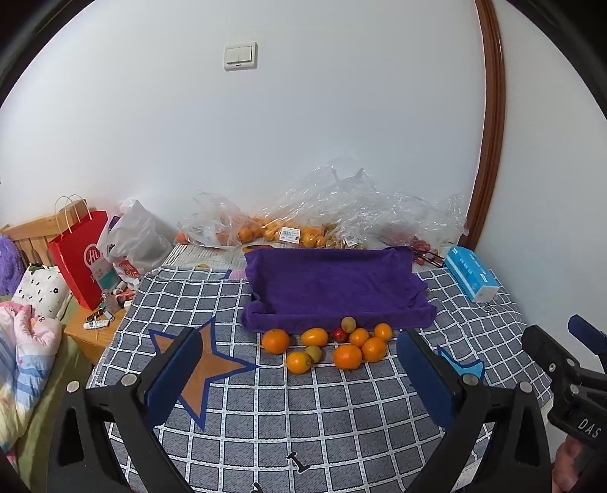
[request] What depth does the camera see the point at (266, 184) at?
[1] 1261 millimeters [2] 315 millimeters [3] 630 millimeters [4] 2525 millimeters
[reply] 3
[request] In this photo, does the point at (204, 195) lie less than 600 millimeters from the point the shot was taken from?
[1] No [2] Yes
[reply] 2
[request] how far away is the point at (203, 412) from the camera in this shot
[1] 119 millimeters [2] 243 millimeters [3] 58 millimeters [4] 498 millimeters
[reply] 2
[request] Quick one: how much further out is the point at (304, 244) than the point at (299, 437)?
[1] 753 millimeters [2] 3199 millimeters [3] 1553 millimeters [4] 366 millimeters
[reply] 4
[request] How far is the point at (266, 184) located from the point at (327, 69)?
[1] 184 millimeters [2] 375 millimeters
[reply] 2
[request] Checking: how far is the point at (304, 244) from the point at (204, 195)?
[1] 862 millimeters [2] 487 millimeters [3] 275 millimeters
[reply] 3
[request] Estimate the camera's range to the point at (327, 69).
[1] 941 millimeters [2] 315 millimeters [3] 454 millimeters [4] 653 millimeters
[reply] 3
